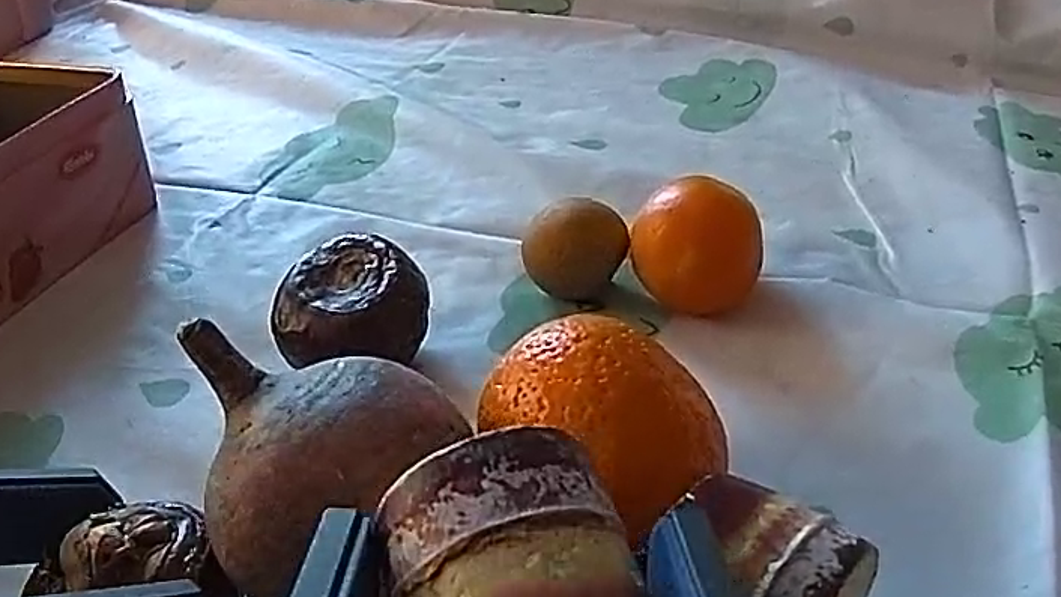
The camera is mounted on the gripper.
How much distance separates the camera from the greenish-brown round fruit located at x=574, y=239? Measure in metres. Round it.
0.23
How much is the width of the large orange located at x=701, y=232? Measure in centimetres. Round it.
3
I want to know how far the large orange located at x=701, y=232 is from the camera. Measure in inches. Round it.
9
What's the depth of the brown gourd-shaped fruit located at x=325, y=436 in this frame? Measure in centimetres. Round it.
14
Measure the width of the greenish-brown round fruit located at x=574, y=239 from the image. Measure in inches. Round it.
1
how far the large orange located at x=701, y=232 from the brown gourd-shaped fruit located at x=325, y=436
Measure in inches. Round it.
5
